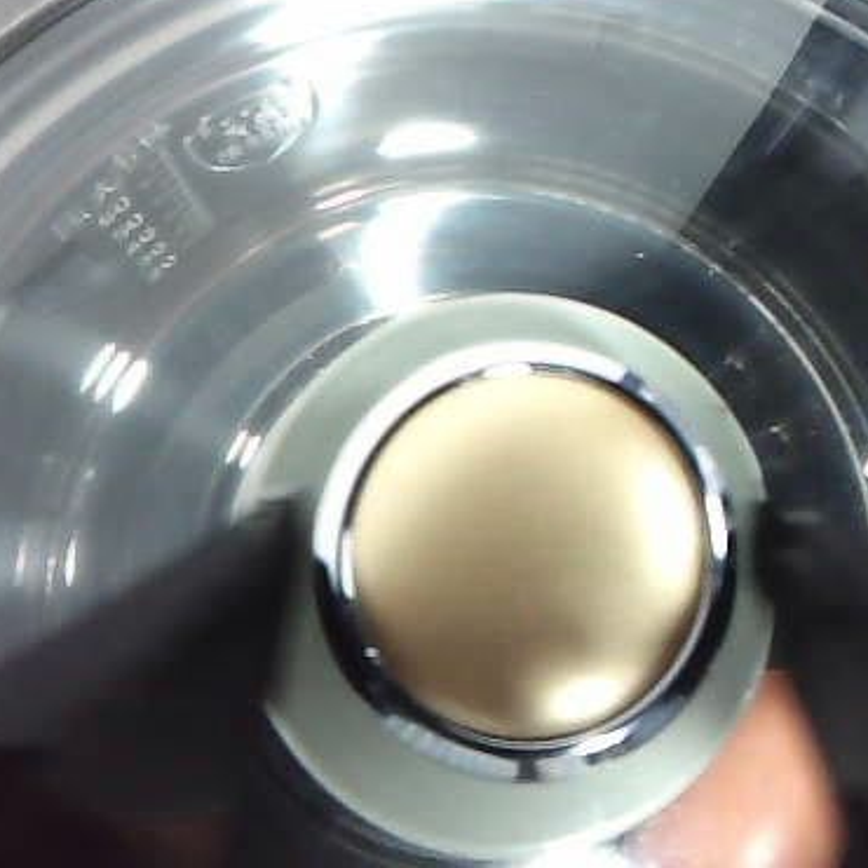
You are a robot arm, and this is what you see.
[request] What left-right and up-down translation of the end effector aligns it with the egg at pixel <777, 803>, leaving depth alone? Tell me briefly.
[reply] Move the gripper 36 millimeters right and 49 millimeters down.
